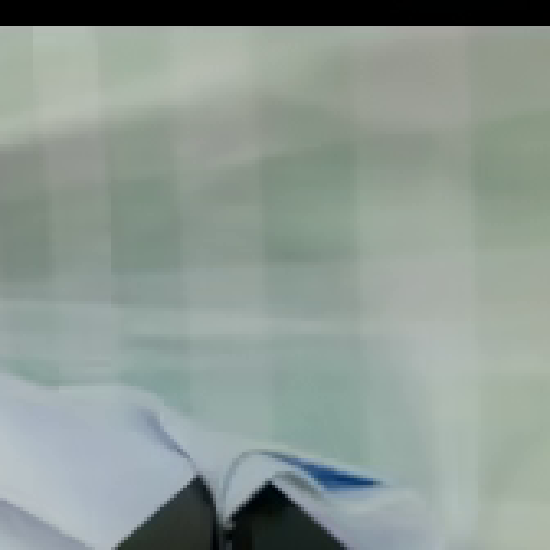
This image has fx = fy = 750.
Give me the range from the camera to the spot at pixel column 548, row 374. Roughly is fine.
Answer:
0.24 meters
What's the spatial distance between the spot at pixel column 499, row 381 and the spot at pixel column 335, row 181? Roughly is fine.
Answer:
0.09 meters
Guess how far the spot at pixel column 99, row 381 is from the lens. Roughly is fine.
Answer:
0.34 meters
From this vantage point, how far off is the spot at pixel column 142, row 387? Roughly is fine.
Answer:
0.33 meters
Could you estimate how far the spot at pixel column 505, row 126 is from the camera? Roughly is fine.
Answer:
0.24 meters
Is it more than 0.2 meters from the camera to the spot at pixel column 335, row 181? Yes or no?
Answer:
Yes
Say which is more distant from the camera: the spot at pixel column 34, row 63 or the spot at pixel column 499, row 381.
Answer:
The spot at pixel column 34, row 63
